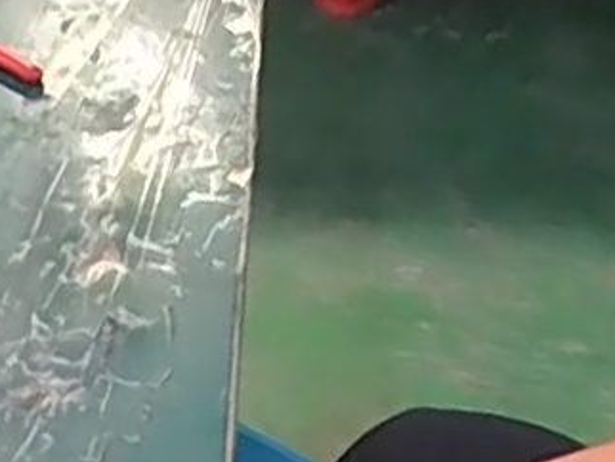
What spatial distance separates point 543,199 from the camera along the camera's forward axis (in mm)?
1540

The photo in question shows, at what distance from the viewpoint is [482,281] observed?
4.572ft

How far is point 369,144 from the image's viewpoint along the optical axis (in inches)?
61.46

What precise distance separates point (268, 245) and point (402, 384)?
0.782 feet

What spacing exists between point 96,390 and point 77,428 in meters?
0.015

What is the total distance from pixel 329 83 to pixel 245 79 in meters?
1.164

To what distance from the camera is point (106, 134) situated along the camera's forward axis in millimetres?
418

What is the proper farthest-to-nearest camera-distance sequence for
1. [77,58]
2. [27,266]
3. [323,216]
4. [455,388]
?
[323,216]
[455,388]
[77,58]
[27,266]

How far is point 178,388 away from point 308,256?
1049 mm

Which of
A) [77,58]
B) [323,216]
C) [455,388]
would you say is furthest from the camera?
[323,216]

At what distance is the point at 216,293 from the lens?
0.360 meters

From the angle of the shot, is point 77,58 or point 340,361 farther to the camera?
point 340,361

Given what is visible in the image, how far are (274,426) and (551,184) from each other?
58.8 centimetres

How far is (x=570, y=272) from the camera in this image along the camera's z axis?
1437mm

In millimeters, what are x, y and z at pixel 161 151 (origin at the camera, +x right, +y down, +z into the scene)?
(-54, -29, 406)

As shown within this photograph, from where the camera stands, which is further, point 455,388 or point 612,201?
point 612,201

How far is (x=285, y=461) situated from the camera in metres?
0.618

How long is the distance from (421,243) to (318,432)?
1.060 ft

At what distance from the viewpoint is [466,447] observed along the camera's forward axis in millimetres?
434

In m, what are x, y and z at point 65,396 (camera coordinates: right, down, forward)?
(-0.070, 0.048, 0.322)

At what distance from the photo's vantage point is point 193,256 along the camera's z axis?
370 millimetres

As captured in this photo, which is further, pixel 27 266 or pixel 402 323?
pixel 402 323

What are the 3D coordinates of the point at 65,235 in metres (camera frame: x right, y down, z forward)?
(-0.082, 0.002, 0.375)
